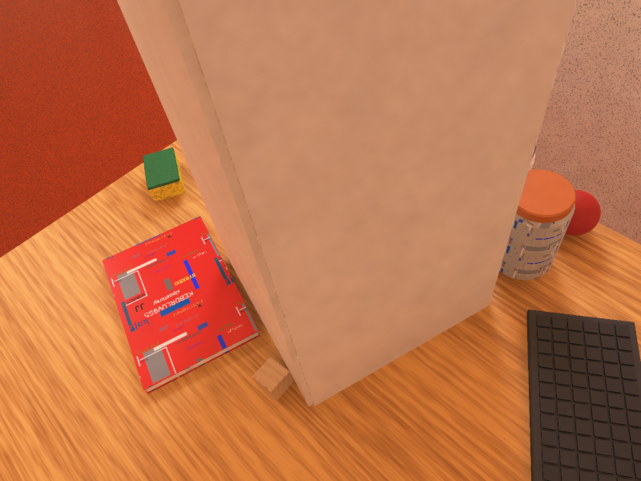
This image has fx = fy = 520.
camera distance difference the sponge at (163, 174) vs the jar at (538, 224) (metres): 0.259
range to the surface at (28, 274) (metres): 0.849
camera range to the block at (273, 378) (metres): 0.658
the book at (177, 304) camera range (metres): 0.766
